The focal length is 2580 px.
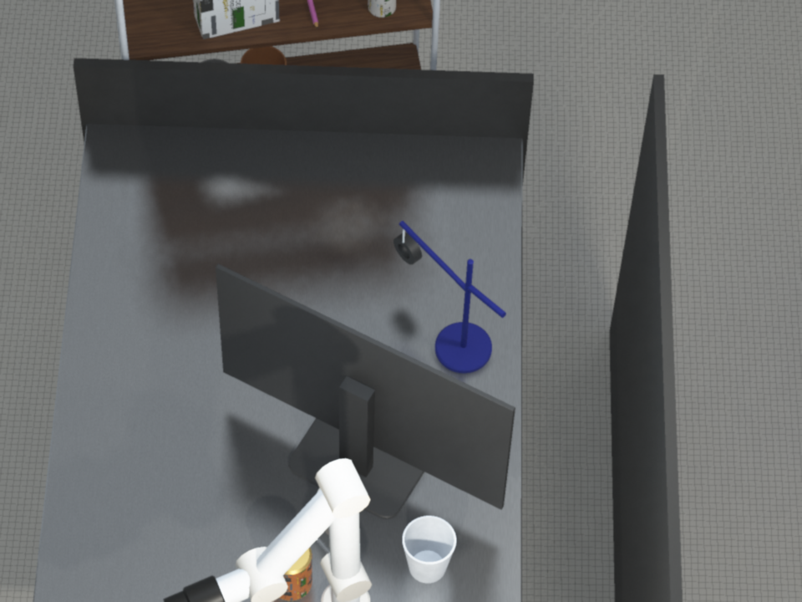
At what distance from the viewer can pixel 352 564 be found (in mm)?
4230

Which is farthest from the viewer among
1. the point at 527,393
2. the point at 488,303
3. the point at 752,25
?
the point at 752,25

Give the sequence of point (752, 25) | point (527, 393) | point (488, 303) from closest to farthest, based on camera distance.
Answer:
1. point (488, 303)
2. point (527, 393)
3. point (752, 25)

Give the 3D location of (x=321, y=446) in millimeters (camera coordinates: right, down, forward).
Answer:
(-142, 259, 4581)

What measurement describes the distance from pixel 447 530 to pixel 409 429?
0.188 meters

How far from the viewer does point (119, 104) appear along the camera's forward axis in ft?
16.082

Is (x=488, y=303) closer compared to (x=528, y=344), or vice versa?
(x=488, y=303)

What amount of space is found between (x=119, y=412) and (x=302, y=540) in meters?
0.662

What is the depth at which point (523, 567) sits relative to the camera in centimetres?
528.5

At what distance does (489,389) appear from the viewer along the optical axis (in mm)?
4662

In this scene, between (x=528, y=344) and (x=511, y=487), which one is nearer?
(x=511, y=487)

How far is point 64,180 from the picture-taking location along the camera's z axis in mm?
5771

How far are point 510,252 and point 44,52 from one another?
1.609 m

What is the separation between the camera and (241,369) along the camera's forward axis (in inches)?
178.43

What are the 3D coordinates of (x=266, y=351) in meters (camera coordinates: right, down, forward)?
(-0.230, 0.087, 4.428)

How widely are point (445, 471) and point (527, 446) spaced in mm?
1018

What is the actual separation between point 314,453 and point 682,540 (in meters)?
1.074

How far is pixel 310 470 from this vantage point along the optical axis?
4555 millimetres

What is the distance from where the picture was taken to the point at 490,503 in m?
4.445

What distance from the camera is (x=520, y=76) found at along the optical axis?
4.813 meters

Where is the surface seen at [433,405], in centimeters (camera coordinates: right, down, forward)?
(5.5, 17.4, 427.4)

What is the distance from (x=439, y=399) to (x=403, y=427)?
0.164m
